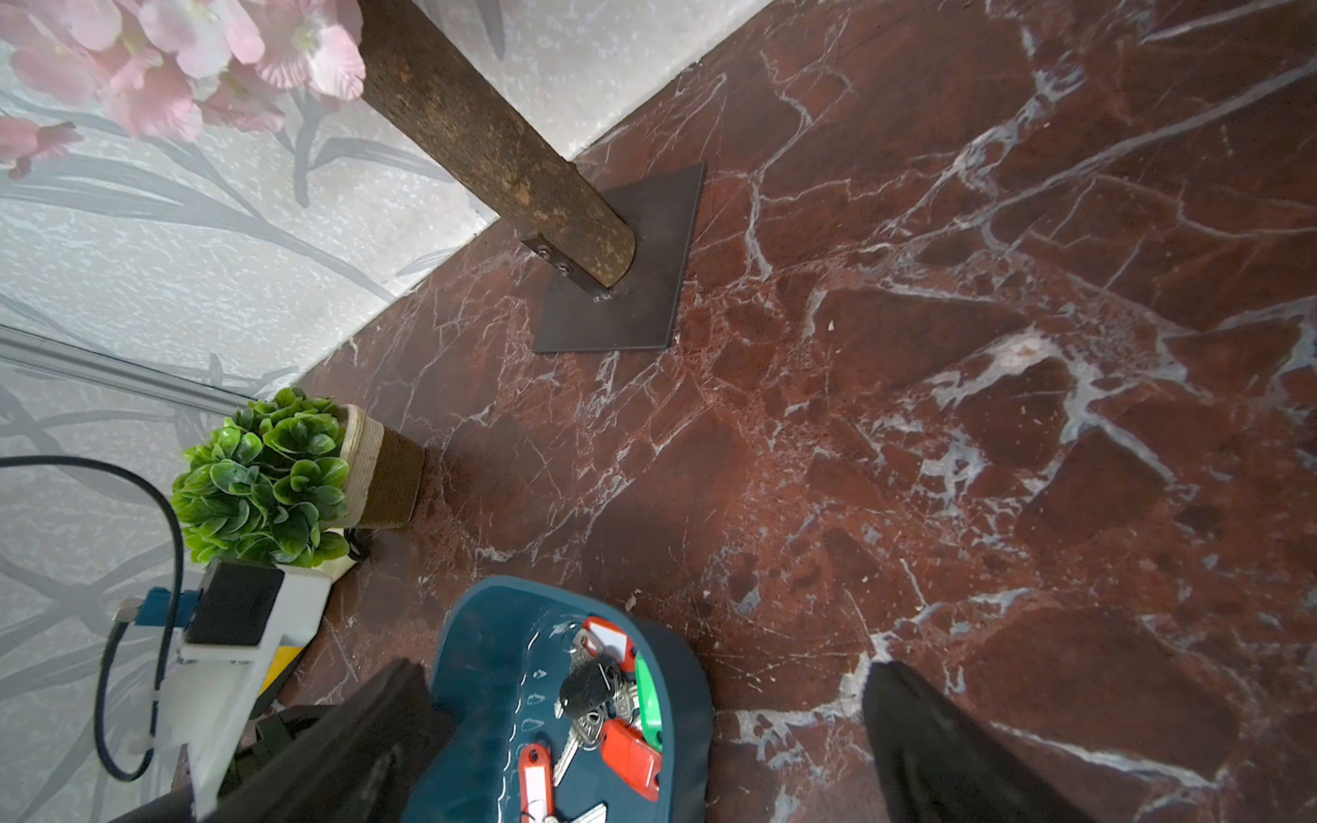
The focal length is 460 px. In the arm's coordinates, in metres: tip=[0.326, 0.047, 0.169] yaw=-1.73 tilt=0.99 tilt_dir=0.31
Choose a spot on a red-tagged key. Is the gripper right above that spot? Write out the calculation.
Red-tagged key: pixel (628, 756)
Spot straight below the gripper: (839, 641)
Offset right in the image ~ -0.117 m
Offset up in the image ~ -0.057 m
Image right, in the arm's axes = (cos(yaw), sin(yaw)) = (cos(-1.73), sin(-1.73)) = (-0.159, -0.987)
Image up, in the arm's axes = (-sin(yaw), cos(yaw)) = (0.987, -0.159)
Move = offset right * image right + offset up * image up = -0.117 * (-0.159, -0.987) + (-0.057) * (0.987, -0.159) = (-0.038, 0.125) m
New position = tip + move = (0.326, 0.047) + (-0.038, 0.125) = (0.288, 0.172) m
Length of the move = sqrt((-0.038)**2 + 0.125**2) = 0.131 m
Lined up (within 0.02 m)? 0.131 >= 0.02, so no
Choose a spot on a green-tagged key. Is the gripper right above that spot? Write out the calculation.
Green-tagged key: pixel (647, 718)
Spot straight below the gripper: (839, 641)
Offset right in the image ~ -0.104 m
Offset up in the image ~ -0.039 m
Image right, in the arm's axes = (cos(yaw), sin(yaw)) = (cos(-1.73), sin(-1.73)) = (-0.159, -0.987)
Image up, in the arm's axes = (-sin(yaw), cos(yaw)) = (0.987, -0.159)
Move = offset right * image right + offset up * image up = -0.104 * (-0.159, -0.987) + (-0.039) * (0.987, -0.159) = (-0.022, 0.109) m
New position = tip + move = (0.326, 0.047) + (-0.022, 0.109) = (0.304, 0.156) m
Length of the move = sqrt((-0.022)**2 + 0.109**2) = 0.111 m
Lined up (within 0.02 m)? 0.111 >= 0.02, so no
